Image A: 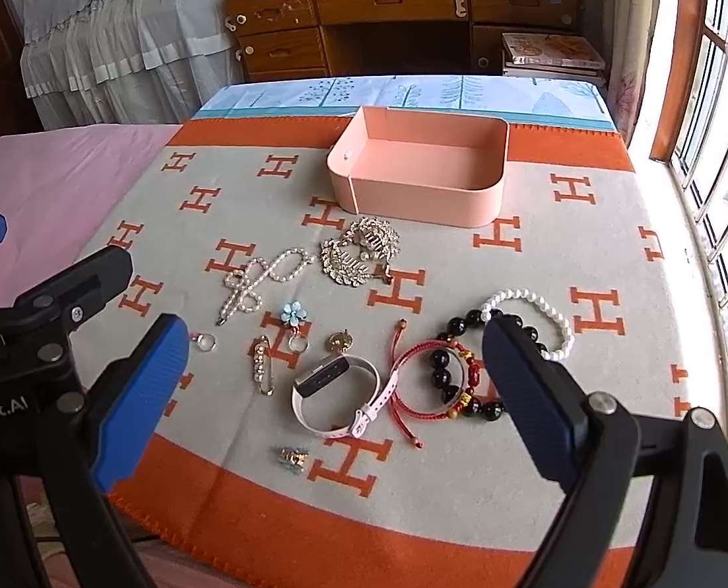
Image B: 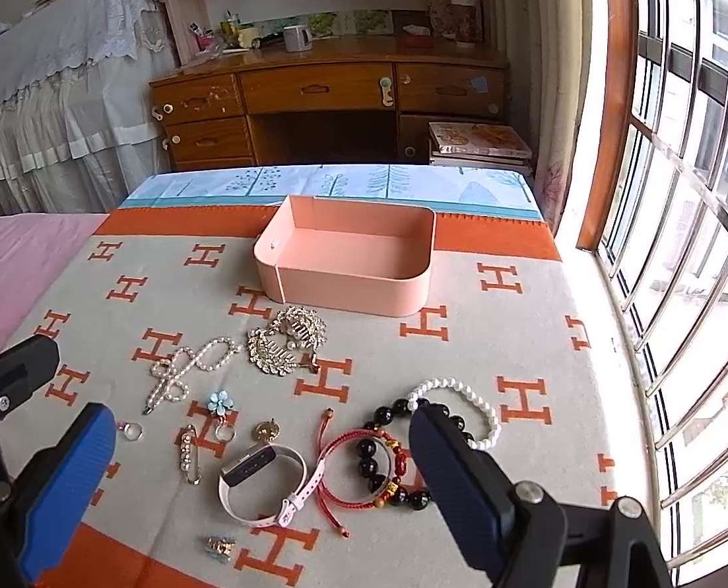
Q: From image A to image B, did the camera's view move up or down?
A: Up
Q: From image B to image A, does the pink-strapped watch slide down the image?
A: No
